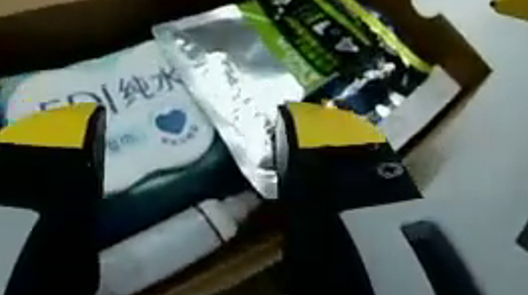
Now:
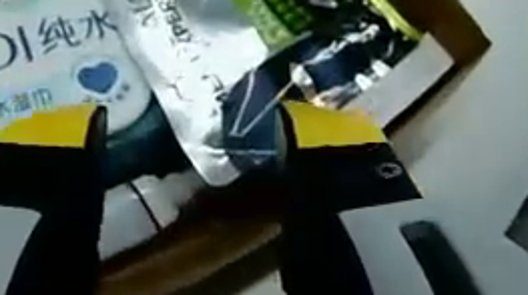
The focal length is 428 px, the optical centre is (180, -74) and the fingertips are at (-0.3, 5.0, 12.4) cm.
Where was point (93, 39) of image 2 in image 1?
[164, 91]
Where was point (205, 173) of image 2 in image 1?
[263, 191]
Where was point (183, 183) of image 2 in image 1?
[239, 203]
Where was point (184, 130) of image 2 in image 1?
[242, 158]
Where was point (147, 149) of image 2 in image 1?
[211, 178]
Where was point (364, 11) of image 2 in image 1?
[381, 52]
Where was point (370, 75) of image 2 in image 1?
[388, 104]
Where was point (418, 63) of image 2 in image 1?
[429, 91]
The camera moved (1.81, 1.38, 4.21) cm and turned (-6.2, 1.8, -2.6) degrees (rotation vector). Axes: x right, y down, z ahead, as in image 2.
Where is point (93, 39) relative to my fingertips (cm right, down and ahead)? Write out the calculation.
In image 1: (164, 91)
Lens distortion: small
Without the rotation = (164, 91) rotated by (6.2, -1.8, 2.6) degrees = (145, 39)
Shift in x = 145 - 93 = 52 px
Pixels from centre = 145 - 180 = -35 px
Depth = (focal length × move right - pixels from centre × move ahead) / shift = (428 × 1.81 - (-35) × 4.21) / 52 = (774.68 - (-147.35)) / 52 = 922.03 / 52 = 17.7 cm
Right of the camera ≈ -3.7 cm
Down from the camera ≈ 4.8 cm
Offset = (right, down, depth) - fingertips = (-3.7, 4.8, 17.7) - (-0.3, 5.0, 12.4) = (-3.4, -0.2, 5.3) cm
Between the fingers? no
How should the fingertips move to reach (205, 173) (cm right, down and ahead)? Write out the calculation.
In image 1: (263, 191)
Lens distortion: too large to triangulate
Estimated depth ≈ 14.0 cm
Right of the camera ≈ 1.0 cm
Down from the camera ≈ 9.2 cm
Offset = (right, down, depth) - fingertips = (1.0, 9.2, 14.0) - (-0.3, 5.0, 12.4) = (1.3, 4.2, 1.6) cm
Between the fingers? no
